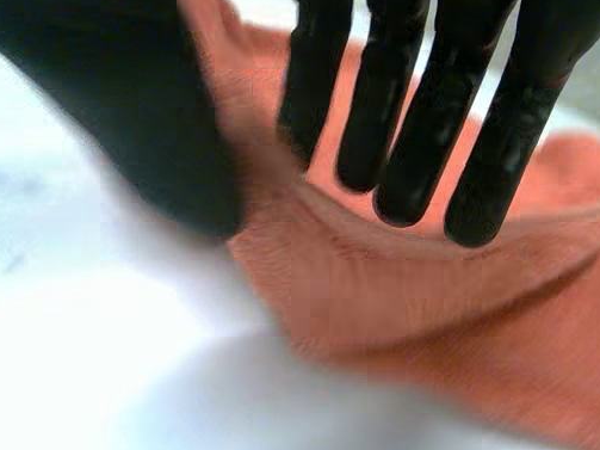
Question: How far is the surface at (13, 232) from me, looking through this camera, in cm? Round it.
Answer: 23 centimetres

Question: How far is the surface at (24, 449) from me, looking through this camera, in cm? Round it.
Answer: 16 centimetres

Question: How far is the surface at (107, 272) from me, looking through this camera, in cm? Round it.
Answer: 22 centimetres

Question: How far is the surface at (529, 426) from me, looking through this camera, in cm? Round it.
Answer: 17 centimetres

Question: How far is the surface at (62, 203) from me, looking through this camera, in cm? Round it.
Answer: 25 centimetres

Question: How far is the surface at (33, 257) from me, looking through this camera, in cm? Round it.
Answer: 22 centimetres

